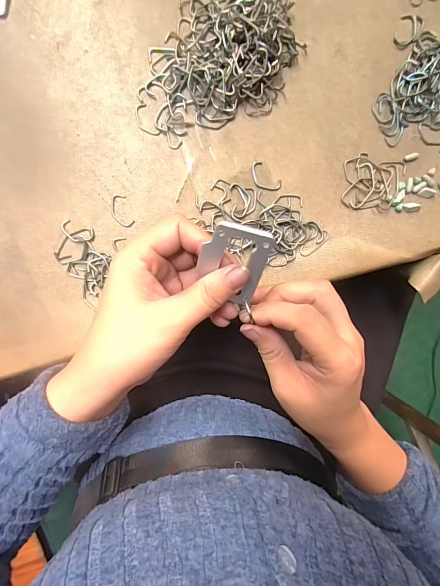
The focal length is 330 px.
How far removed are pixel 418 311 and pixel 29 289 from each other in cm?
120.3

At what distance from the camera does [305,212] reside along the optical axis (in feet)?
1.054

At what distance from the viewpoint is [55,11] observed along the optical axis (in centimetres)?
29.7

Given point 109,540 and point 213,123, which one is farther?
point 213,123

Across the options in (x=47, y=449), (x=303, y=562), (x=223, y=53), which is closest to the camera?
(x=303, y=562)

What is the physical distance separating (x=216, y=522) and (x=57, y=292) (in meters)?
0.242

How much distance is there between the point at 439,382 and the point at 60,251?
4.306ft

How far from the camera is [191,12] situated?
30.1 centimetres

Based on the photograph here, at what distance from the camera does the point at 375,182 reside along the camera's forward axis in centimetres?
32.0

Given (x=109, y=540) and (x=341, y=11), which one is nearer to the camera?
(x=109, y=540)

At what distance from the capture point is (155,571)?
0.147 m

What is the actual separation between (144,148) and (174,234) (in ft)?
0.529

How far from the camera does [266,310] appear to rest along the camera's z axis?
7.97 inches

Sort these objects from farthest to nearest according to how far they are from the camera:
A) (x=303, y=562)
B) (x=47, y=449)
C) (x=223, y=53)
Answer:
1. (x=223, y=53)
2. (x=47, y=449)
3. (x=303, y=562)

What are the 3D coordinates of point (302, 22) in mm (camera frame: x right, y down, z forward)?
(77, -254, 310)

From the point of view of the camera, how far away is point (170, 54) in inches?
11.88

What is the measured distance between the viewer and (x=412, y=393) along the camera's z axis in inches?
46.19

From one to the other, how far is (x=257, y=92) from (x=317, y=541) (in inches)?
13.32

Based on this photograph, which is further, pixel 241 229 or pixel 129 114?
pixel 129 114

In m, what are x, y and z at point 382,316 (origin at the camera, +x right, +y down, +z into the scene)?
(0.211, 0.030, 0.430)

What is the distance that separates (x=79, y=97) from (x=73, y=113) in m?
0.015

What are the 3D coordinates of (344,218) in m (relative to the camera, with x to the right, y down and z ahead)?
(0.122, -0.073, 0.323)

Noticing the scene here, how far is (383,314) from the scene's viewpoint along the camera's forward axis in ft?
1.419
